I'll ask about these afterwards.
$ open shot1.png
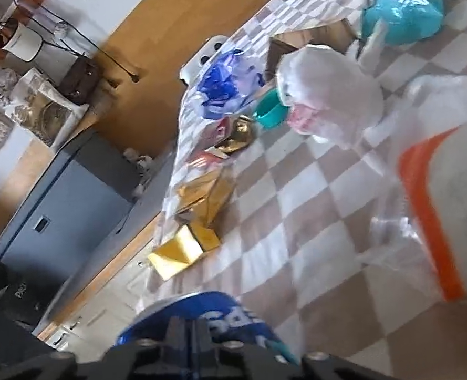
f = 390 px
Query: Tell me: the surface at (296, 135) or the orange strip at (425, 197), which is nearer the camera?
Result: The orange strip at (425, 197).
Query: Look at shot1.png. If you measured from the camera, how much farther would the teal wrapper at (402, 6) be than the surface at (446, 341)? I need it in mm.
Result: 151 mm.
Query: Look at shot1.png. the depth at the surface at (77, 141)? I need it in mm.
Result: 1560 mm.
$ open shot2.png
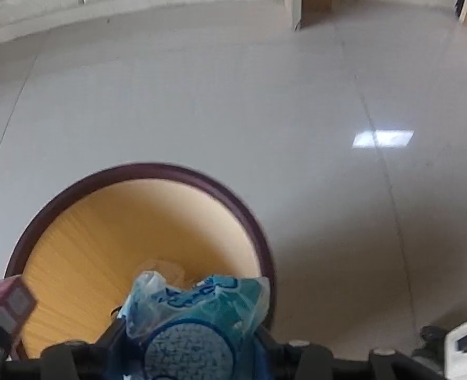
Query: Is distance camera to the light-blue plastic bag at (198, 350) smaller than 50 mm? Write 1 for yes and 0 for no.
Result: 0
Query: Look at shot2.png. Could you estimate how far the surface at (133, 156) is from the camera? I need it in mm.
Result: 707 mm.
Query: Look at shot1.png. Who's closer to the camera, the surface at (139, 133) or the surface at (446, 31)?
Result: The surface at (446, 31).
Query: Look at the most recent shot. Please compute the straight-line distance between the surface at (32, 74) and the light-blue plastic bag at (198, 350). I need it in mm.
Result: 988 mm.
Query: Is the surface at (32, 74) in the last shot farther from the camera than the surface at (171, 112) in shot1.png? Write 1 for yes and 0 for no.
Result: 0
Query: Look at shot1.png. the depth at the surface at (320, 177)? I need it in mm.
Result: 254 mm.
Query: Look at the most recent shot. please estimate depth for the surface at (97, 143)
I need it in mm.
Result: 733 mm.
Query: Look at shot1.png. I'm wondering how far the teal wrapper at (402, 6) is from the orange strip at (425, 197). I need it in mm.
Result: 224 mm.
